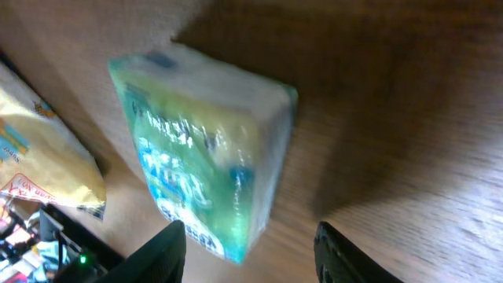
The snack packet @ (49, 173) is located 6.7 inches from the end effector's fingertips.
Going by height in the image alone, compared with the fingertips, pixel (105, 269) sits lower.
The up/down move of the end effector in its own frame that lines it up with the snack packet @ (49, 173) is 1.1 inches down.
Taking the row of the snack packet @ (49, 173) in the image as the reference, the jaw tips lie below it.
